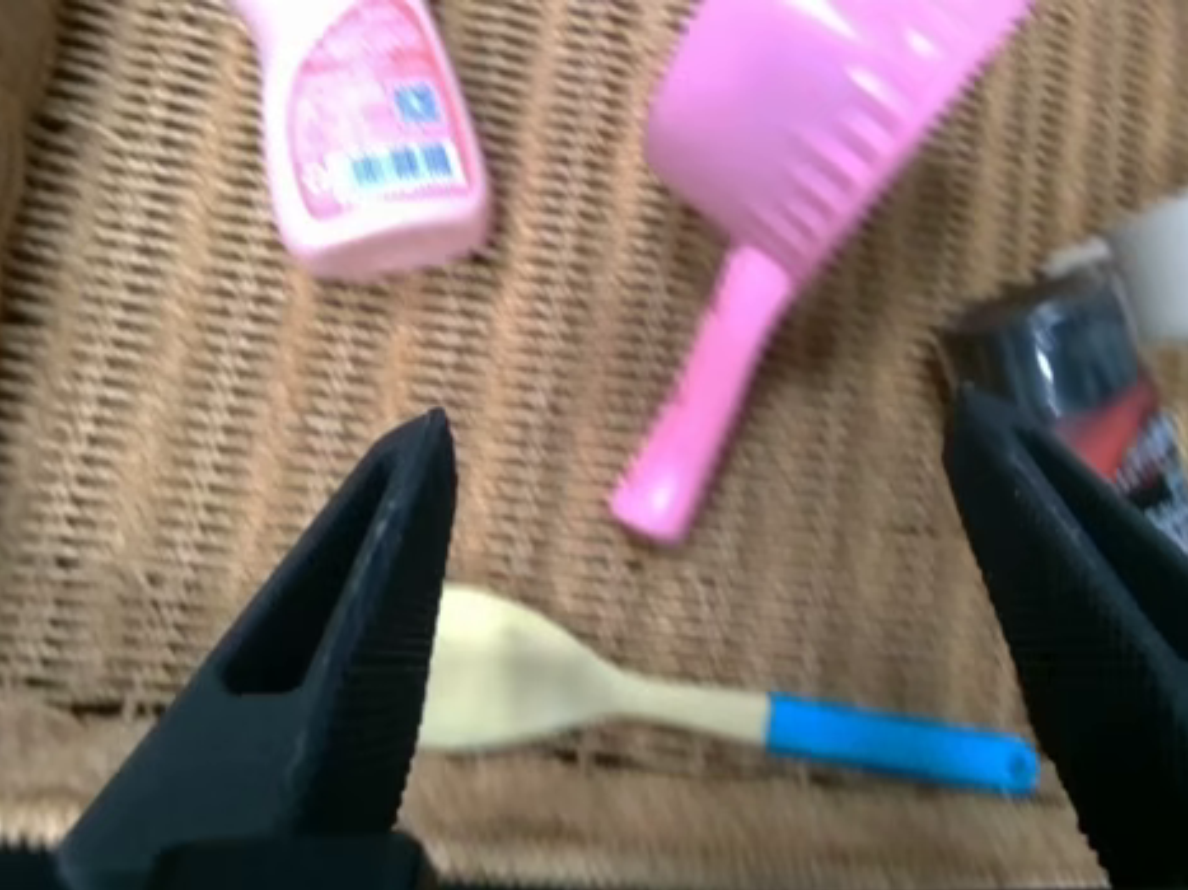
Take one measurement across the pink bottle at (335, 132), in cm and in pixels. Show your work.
Actual size: about 5.0 cm
Endpoints: (264, 147), (464, 106)
Size in the image = sqrt((464 - 264)^2 + (147 - 106)^2) = 204 px
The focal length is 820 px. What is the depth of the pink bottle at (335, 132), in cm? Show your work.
Distance from the camera = focal length * actual size / size in the image = 820 * 5.0 / 204 = 20.1 cm
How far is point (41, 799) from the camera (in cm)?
15.0
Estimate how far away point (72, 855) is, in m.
0.06
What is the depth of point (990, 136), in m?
0.26
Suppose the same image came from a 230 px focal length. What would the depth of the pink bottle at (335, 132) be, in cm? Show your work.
Distance from the camera = focal length * actual size / size in the image = 230 * 5.0 / 204 = 5.6 cm
